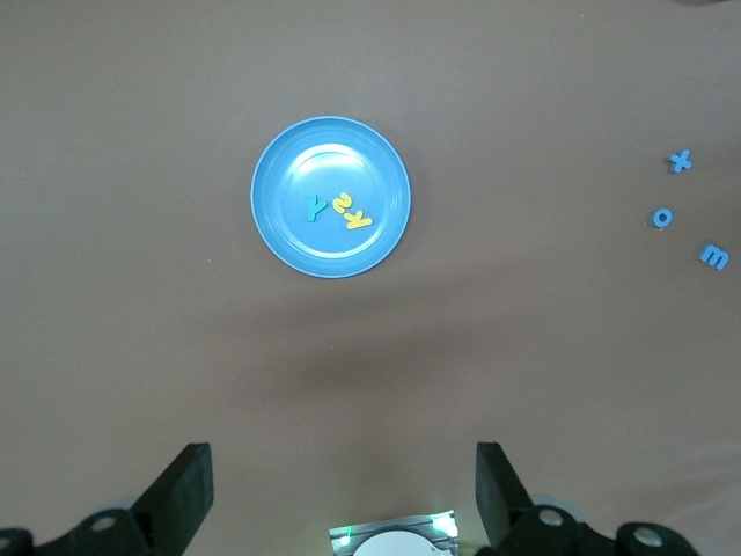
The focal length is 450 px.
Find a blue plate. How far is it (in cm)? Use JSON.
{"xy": [330, 180], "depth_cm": 56.8}
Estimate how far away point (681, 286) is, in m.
0.622
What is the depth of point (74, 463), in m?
0.643
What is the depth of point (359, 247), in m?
0.585
